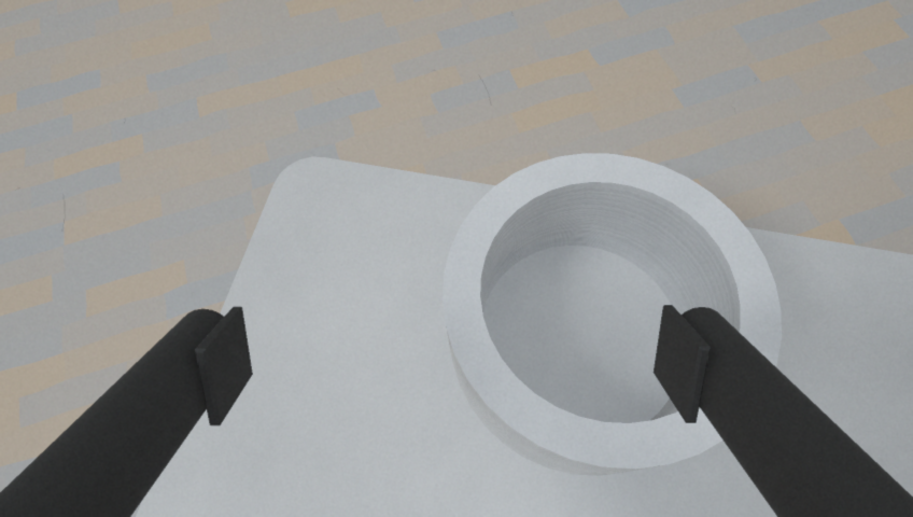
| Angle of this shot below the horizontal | 66 deg |
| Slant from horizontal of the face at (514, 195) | 0 deg |
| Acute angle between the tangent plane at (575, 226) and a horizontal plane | 90 deg |
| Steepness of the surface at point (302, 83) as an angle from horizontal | 0 deg |
